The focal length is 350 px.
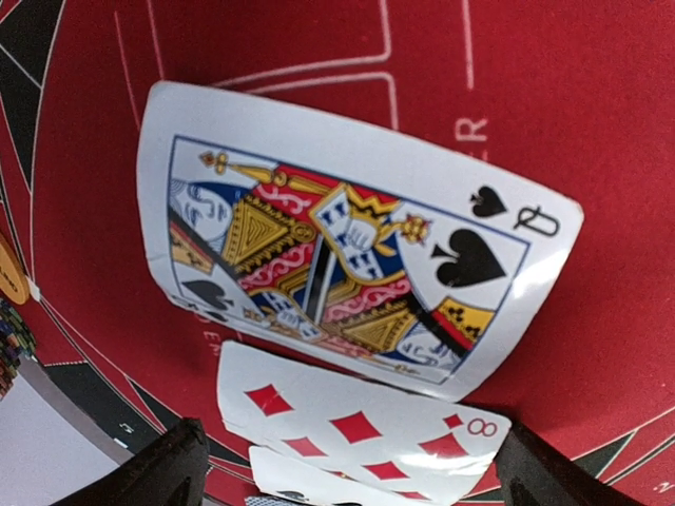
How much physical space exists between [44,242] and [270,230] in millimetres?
103

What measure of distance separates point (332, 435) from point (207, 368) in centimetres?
4.6

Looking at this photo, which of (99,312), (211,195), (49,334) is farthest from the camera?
(49,334)

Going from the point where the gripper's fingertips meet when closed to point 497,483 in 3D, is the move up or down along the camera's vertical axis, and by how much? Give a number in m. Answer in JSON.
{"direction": "down", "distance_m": 0.032}

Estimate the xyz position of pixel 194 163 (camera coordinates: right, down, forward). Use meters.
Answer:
(-0.030, -0.020, 0.064)

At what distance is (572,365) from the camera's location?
72 millimetres

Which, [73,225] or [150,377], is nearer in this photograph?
[73,225]

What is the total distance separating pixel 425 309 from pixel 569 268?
0.030 m

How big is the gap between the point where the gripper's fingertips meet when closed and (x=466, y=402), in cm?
3.5

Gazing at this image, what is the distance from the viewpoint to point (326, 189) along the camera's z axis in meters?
0.061

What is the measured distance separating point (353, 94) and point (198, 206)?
38 mm

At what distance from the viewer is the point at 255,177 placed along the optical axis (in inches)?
2.46

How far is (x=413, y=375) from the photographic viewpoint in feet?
0.267

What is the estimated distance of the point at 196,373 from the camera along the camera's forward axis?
111 mm

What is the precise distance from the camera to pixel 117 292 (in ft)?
0.325

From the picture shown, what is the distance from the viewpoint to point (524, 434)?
0.256 ft

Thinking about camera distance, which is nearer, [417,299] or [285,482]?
[417,299]

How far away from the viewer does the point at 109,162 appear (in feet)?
0.237

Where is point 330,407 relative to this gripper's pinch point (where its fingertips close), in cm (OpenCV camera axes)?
(-0.6, -1.2, -0.1)

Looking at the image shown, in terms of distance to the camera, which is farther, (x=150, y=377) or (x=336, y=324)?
(x=150, y=377)

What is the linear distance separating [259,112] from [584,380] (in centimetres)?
9.7

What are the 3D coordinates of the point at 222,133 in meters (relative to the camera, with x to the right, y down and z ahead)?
(-0.023, -0.024, 0.060)

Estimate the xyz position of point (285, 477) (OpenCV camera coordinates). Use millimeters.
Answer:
(-26, 88, 127)

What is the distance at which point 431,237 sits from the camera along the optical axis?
61mm

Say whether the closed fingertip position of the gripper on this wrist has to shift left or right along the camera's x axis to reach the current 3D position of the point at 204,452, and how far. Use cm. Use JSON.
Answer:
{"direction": "left", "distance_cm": 4.5}

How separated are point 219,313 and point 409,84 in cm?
6.9

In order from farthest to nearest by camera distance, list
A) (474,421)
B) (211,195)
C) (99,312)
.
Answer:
(99,312)
(474,421)
(211,195)
